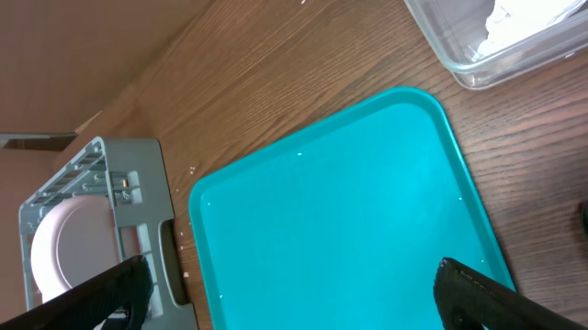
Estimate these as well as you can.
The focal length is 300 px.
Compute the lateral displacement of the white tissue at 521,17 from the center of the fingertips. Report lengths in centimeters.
18.7 cm right
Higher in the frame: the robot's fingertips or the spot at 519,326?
The robot's fingertips
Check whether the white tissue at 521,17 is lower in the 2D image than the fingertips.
No
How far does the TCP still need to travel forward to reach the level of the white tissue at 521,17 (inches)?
Approximately 7.8 in
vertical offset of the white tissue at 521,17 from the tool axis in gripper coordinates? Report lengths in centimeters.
8.0 cm up
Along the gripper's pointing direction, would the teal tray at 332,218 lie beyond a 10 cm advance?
Yes
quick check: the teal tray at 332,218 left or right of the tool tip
Right
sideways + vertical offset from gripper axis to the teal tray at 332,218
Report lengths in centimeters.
4.9 cm right; 14.5 cm down
